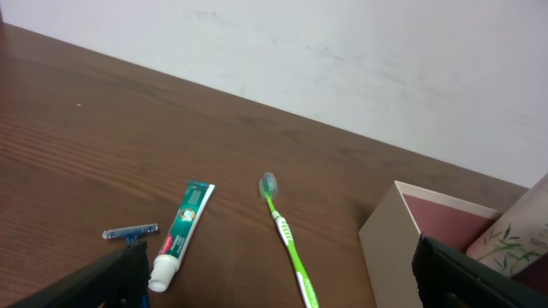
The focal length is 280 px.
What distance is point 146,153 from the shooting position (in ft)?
1.215

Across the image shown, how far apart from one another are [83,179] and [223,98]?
12.90 inches

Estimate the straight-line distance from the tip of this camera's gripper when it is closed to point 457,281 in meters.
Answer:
0.053

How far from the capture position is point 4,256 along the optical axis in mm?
218

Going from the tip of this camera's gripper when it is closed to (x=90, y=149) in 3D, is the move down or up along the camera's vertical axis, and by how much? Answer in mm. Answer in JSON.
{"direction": "up", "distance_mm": 40}

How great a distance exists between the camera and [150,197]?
0.310 metres

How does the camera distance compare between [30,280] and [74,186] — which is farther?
[74,186]

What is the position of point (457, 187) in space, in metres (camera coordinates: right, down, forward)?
(0.372, 0.068, 0.564)

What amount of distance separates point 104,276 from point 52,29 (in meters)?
0.707

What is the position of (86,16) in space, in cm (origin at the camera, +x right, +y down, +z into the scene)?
(-37.6, -27.5, 54.7)

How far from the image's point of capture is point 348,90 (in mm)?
589

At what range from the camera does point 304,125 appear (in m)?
0.591

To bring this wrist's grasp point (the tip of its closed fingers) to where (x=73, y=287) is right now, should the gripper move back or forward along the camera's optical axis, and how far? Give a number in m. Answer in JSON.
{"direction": "back", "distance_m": 0.032}

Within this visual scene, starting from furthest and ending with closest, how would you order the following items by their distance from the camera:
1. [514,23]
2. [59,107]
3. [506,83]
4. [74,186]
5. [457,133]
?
[457,133] > [506,83] > [514,23] > [59,107] > [74,186]

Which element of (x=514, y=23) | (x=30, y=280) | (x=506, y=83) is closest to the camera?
(x=30, y=280)

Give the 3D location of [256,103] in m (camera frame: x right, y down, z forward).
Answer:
(-0.043, -0.111, 0.610)

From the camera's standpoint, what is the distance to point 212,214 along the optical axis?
0.317m

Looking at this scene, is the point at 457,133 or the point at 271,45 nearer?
the point at 271,45

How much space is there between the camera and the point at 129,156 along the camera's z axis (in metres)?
0.354

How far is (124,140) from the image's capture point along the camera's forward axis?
378 mm

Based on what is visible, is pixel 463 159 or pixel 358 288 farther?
pixel 463 159

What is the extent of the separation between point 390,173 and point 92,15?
0.661 meters

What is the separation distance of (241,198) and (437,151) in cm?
52.4

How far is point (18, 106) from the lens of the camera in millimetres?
370

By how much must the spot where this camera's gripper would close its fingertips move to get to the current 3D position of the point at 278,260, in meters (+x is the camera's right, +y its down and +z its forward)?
(0.004, 0.078, 0.198)

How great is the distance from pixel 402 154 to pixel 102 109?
1.923 ft

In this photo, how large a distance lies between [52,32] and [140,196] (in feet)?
1.649
